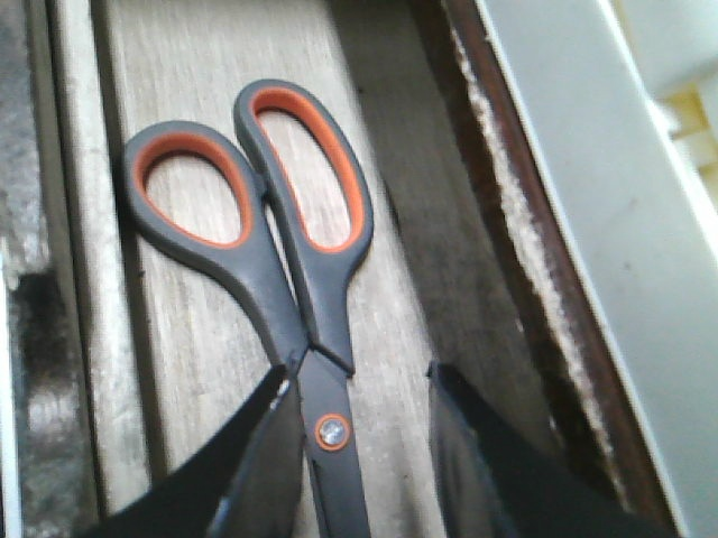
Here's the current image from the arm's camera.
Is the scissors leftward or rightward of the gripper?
left
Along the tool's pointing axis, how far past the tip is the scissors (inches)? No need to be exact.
2
